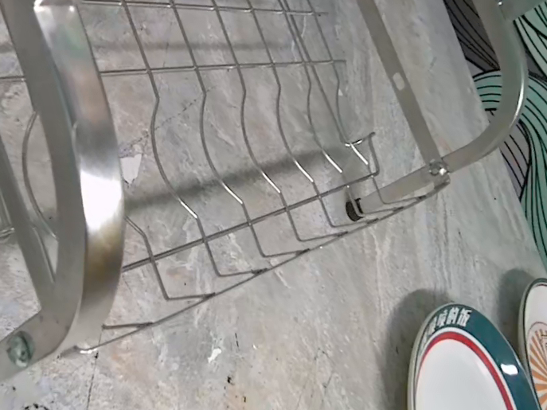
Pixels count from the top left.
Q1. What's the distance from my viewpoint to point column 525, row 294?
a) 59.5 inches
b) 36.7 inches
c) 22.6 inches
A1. c) 22.6 inches

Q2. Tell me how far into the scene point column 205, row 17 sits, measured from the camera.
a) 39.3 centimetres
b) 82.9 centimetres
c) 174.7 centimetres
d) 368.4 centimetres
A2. a) 39.3 centimetres

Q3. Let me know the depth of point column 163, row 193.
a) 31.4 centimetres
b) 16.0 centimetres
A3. a) 31.4 centimetres

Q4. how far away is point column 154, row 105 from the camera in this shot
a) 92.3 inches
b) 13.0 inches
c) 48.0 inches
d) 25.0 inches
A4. b) 13.0 inches

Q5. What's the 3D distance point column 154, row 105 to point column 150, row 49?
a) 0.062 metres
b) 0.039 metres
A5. b) 0.039 metres

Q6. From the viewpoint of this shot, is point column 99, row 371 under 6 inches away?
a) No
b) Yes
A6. a) No

